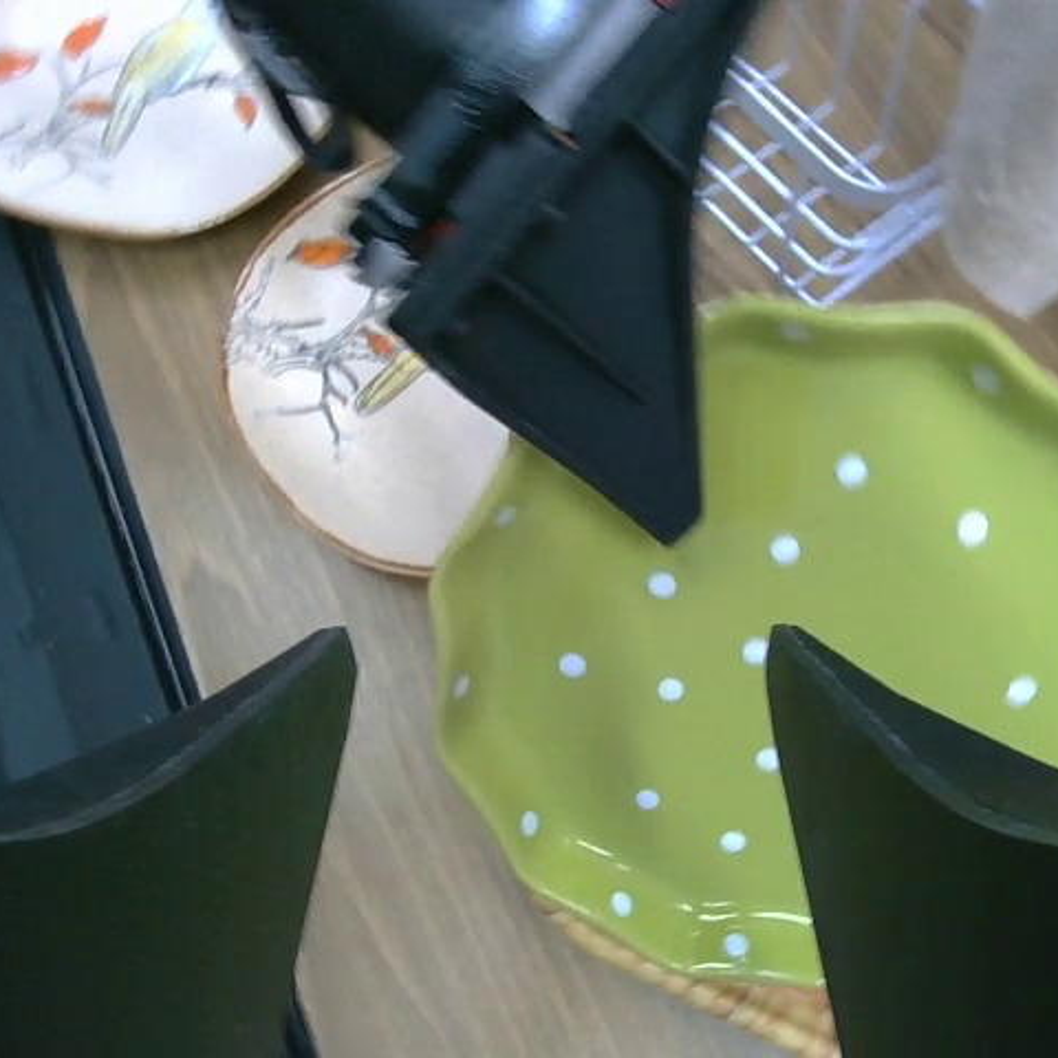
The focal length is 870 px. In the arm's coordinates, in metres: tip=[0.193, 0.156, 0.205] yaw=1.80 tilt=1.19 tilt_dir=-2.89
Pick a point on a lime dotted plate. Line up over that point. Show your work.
Lime dotted plate: pixel (922, 501)
Going straight down, the gripper lands at: (585, 712)
Offset right in the image ≈ 0.086 m
Offset up in the image ≈ 0.047 m
Image right, in the arm's axes = (cos(yaw), sin(yaw)) = (cos(1.80), sin(1.80)) = (-0.227, 0.974)
Image up, in the arm's axes = (-sin(yaw), cos(yaw)) = (-0.974, -0.227)
Move = offset right × image right + offset up × image up = 0.086 × (-0.227, 0.974) + 0.047 × (-0.974, -0.227) = (-0.065, 0.073) m
New position = tip + move = (0.193, 0.156) + (-0.065, 0.073) = (0.128, 0.229) m
Distance to move = √((-0.065)² + 0.073²) = 0.098 m
Lined up to begin with (within 0.02 m)? 0.098 ≥ 0.02, so no
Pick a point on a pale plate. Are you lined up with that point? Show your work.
Pale plate: pixel (109, 120)
Going straight down, the gripper lands at: (585, 712)
Offset right in the image ≈ -0.234 m
Offset up in the image ≈ 0.294 m
Image right, in the arm's axes = (cos(yaw), sin(yaw)) = (cos(1.80), sin(1.80)) = (-0.227, 0.974)
Image up, in the arm's axes = (-sin(yaw), cos(yaw)) = (-0.974, -0.227)
Move = offset right × image right + offset up × image up = -0.234 × (-0.227, 0.974) + 0.294 × (-0.974, -0.227) = (-0.233, -0.295) m
New position = tip + move = (0.193, 0.156) + (-0.233, -0.295) = (-0.040, -0.139) m
Distance to move = √((-0.233)² + (-0.295)²) = 0.376 m
Lined up (within 0.02 m)? 0.376 ≥ 0.02, so no
